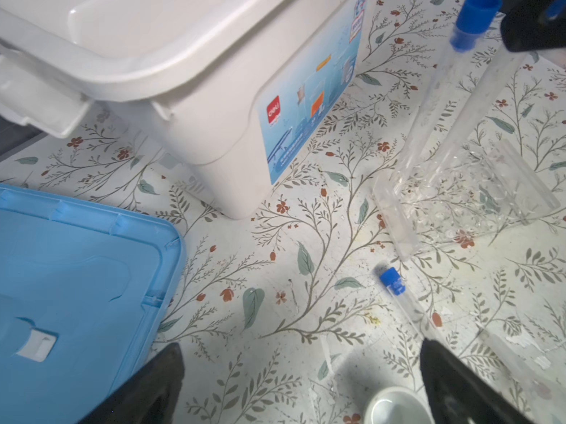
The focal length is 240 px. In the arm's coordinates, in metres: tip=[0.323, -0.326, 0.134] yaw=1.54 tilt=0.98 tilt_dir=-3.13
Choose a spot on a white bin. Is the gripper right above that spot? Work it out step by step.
White bin: pixel (227, 75)
Going straight down, the gripper lands at: (308, 360)
Offset right in the picture ≈ -0.035 m
Offset up in the picture ≈ 0.120 m
Picture right, in the arm's axes = (cos(yaw), sin(yaw)) = (cos(1.54), sin(1.54)) = (0.031, 1.000)
Picture up, in the arm's axes = (-sin(yaw), cos(yaw)) = (-1.000, 0.031)
Move = offset right * picture right + offset up * picture up = -0.035 * (0.031, 1.000) + 0.120 * (-1.000, 0.031) = (-0.121, -0.031) m
Goal = tip + move = (0.323, -0.326) + (-0.121, -0.031) = (0.202, -0.357) m
Length of the move = sqrt((-0.121)^2 + (-0.031)^2) = 0.125 m
Lined up (within 0.02 m)? 0.125 >= 0.02, so no
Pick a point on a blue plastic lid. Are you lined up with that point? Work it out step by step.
Blue plastic lid: pixel (391, 280)
Going straight down, the gripper lands at: (308, 360)
Offset right in the picture ≈ 0.073 m
Offset up in the picture ≈ 0.055 m
Picture right, in the arm's axes = (cos(yaw), sin(yaw)) = (cos(1.54), sin(1.54)) = (0.031, 1.000)
Picture up, in the arm's axes = (-sin(yaw), cos(yaw)) = (-1.000, 0.031)
Move = offset right * picture right + offset up * picture up = 0.073 * (0.031, 1.000) + 0.055 * (-1.000, 0.031) = (-0.053, 0.075) m
Goal = tip + move = (0.323, -0.326) + (-0.053, 0.075) = (0.270, -0.251) m
Length of the move = sqrt((-0.053)^2 + 0.075^2) = 0.092 m
Lined up (within 0.02 m)? 0.092 >= 0.02, so no
